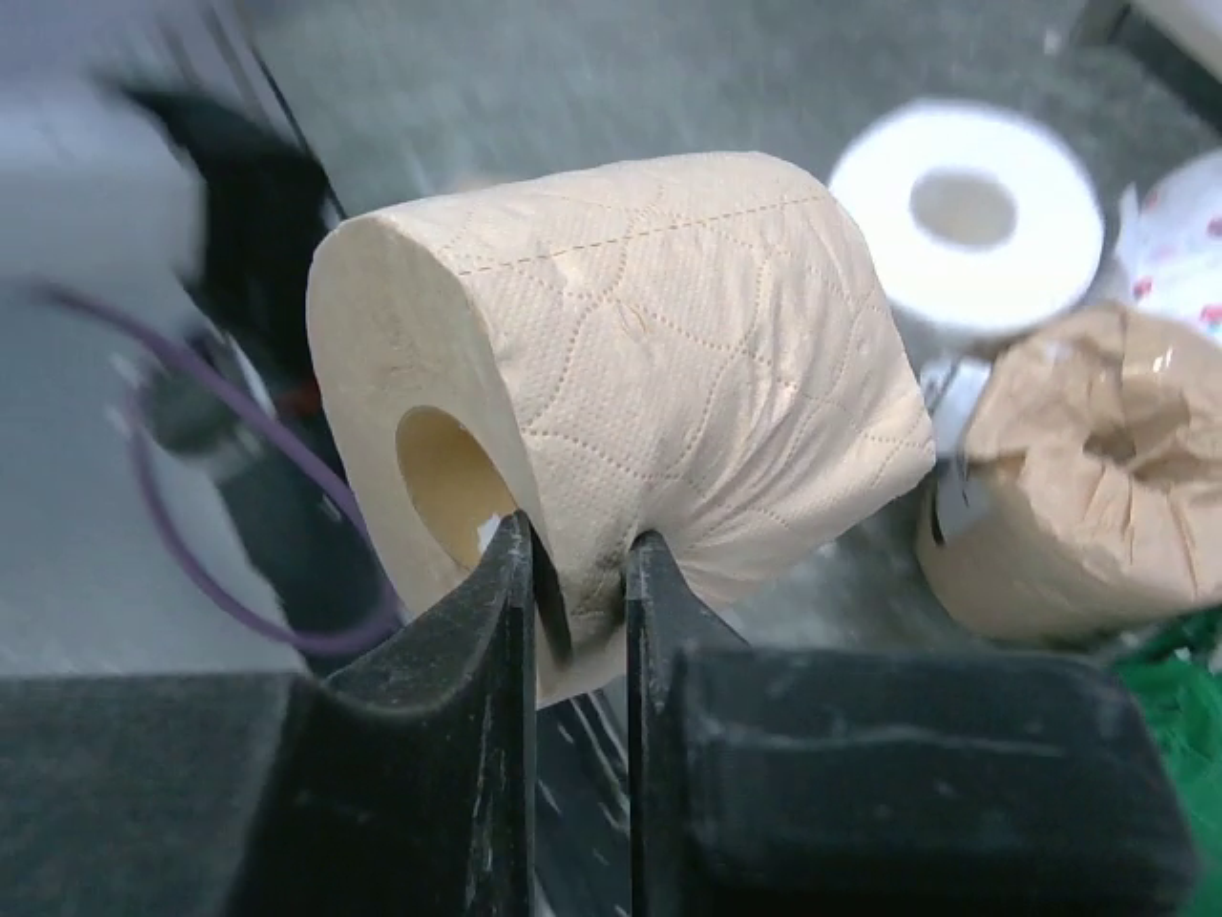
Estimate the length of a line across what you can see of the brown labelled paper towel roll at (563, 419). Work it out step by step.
True size ≈ 13.3 cm
Endpoints: (358, 496), (885, 301)
Size in pixels = √((885 − 358)² + (496 − 301)²) = 562 px
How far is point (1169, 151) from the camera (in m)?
0.431
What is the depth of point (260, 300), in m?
0.341
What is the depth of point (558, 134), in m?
0.468
